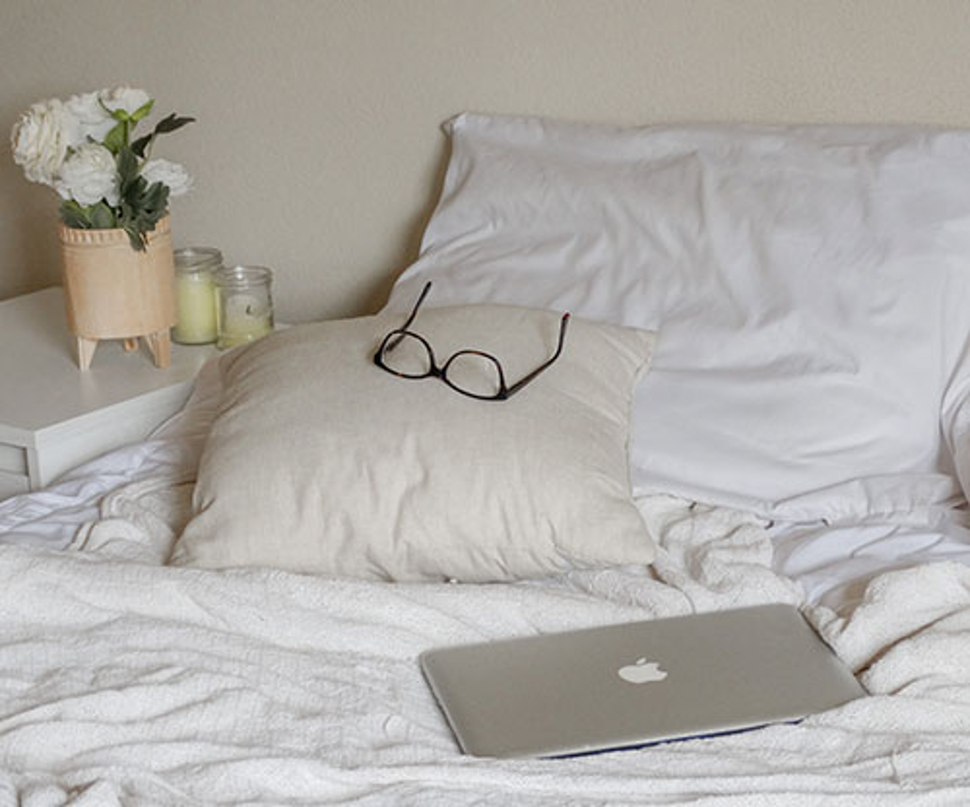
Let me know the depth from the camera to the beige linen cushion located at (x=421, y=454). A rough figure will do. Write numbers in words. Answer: six feet
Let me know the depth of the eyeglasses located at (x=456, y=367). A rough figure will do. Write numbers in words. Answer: six feet
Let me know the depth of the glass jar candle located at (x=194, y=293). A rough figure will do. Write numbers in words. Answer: eight feet
